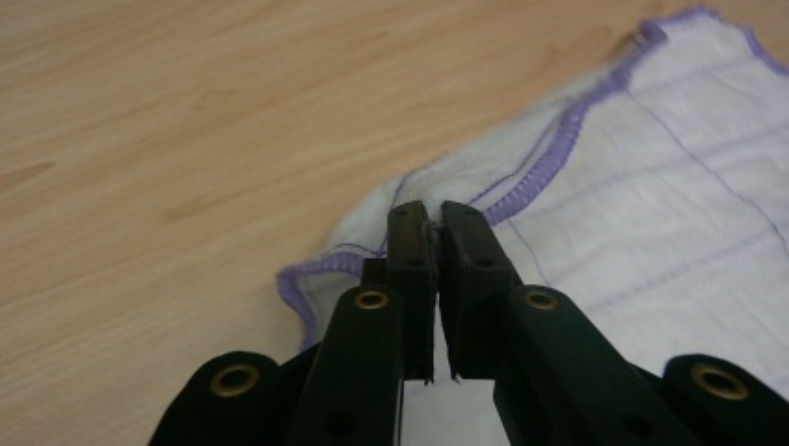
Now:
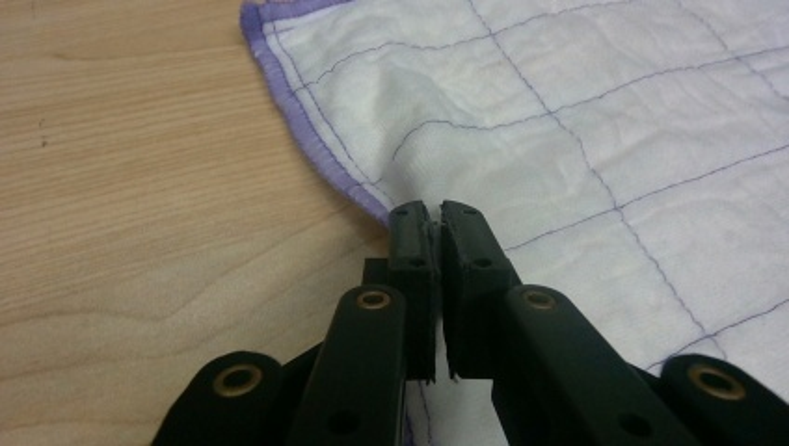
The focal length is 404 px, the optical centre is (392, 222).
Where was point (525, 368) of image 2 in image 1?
on the gripper
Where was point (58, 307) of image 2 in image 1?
out of view
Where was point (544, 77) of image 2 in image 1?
hidden
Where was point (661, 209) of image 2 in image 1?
hidden
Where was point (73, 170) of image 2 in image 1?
out of view
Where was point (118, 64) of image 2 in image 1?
out of view
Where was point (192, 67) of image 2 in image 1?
[51, 311]
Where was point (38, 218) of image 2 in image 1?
out of view
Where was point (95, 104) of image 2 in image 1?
out of view
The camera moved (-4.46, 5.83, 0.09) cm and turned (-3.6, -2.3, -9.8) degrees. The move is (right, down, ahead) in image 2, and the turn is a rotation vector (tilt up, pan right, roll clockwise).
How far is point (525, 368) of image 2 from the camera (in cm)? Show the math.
Match in image 1: it moves with the camera, so can't triangulate
Depth ≈ 6.1 cm
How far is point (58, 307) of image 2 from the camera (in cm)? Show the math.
Match in image 1: out of view, so can't triangulate
Depth ≈ 10.5 cm
